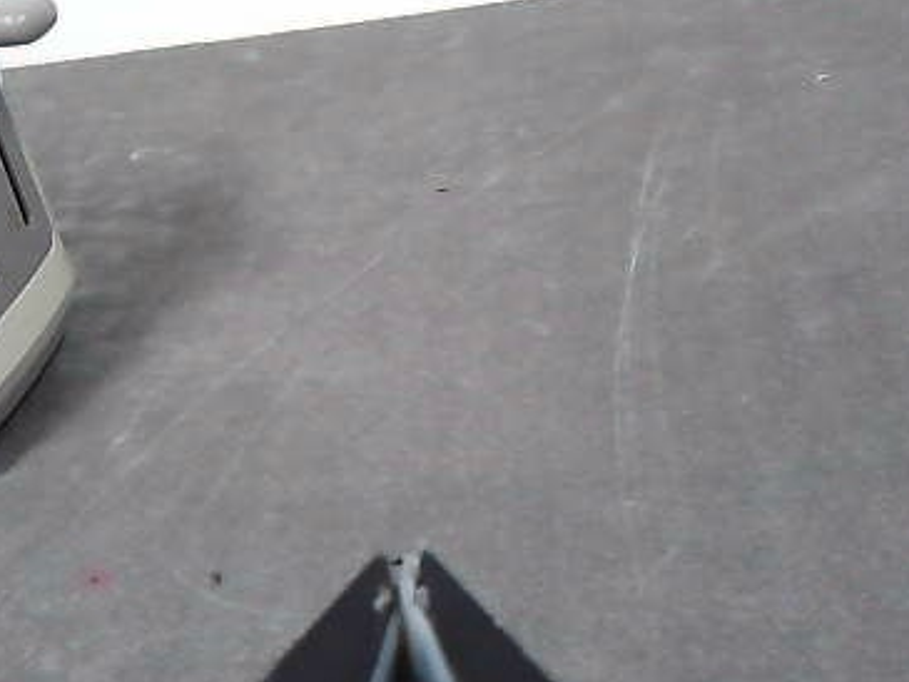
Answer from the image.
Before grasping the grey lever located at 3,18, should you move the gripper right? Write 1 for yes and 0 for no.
0
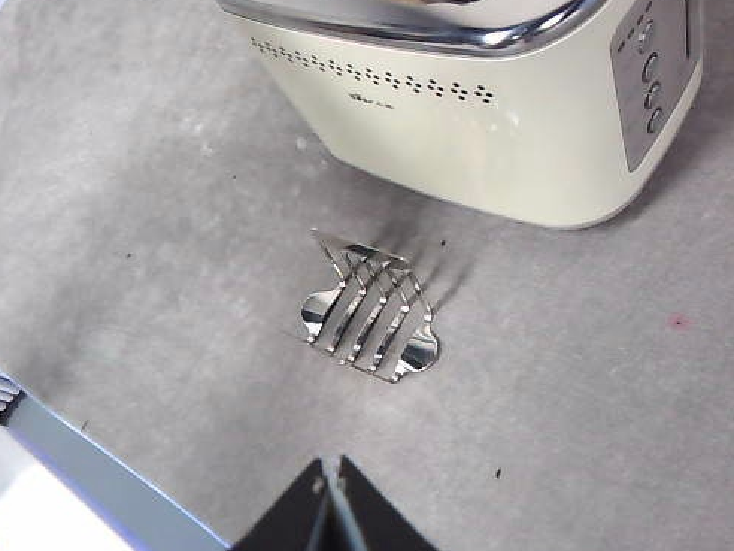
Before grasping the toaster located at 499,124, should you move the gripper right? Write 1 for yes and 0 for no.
1
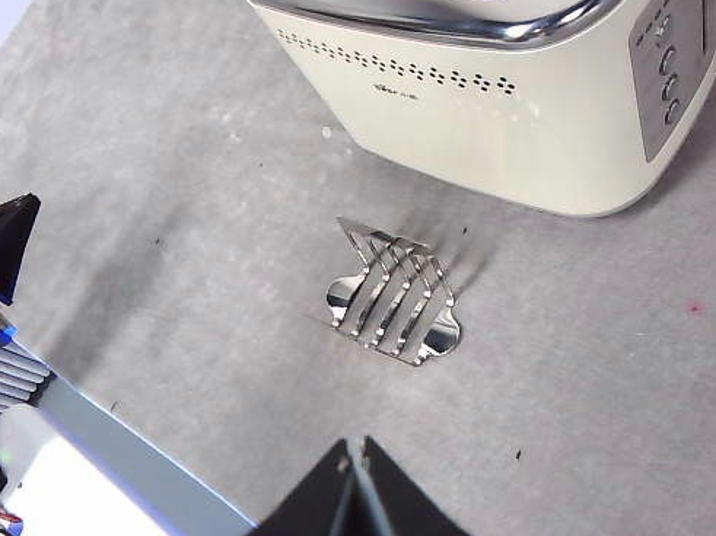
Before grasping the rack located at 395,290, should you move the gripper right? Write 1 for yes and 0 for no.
1
